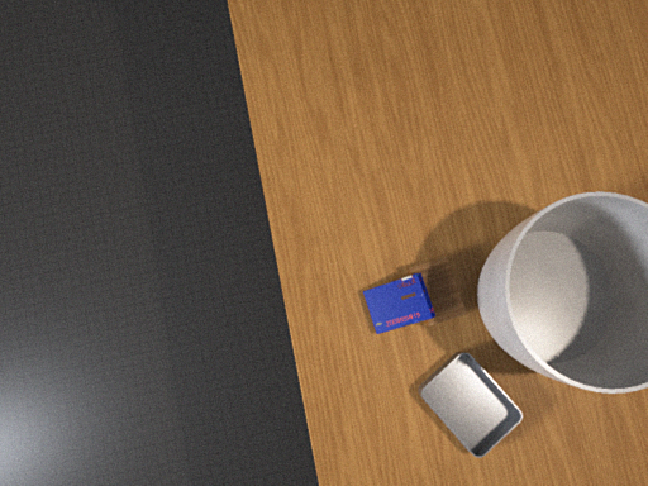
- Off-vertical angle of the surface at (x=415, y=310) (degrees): 62 deg
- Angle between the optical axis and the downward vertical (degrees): 8 deg
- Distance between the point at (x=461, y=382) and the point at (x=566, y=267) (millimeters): 201 millimetres
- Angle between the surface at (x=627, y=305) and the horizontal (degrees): 81 deg
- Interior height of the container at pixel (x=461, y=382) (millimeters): 25 millimetres
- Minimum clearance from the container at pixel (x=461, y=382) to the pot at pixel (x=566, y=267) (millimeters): 34 millimetres
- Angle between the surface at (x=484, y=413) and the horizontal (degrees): 0 deg
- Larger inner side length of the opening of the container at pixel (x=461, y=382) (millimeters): 104 millimetres
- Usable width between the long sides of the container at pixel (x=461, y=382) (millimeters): 76 millimetres
